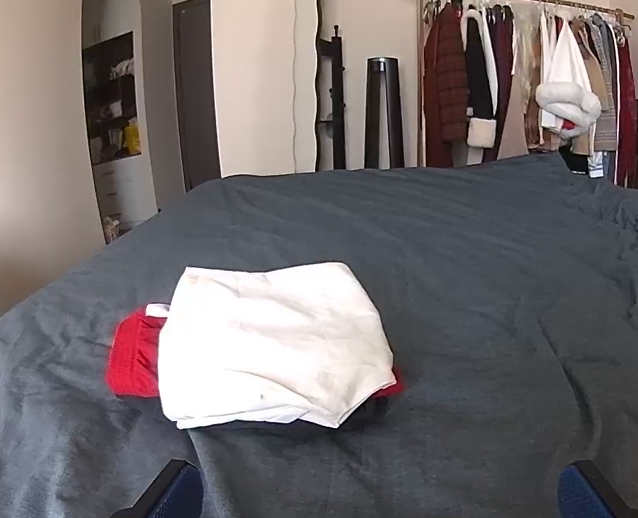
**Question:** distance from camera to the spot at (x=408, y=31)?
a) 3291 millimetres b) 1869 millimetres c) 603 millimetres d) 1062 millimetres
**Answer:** b

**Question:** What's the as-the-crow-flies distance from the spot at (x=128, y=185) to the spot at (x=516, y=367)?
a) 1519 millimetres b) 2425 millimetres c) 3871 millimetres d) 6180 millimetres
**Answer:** c

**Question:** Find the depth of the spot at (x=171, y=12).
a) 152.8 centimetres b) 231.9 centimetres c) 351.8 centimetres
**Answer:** c

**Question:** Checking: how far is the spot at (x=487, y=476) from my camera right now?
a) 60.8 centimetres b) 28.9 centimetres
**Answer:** b

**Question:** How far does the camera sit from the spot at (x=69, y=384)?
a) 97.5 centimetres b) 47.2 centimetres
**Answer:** b

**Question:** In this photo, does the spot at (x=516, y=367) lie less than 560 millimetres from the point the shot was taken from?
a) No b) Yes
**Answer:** b

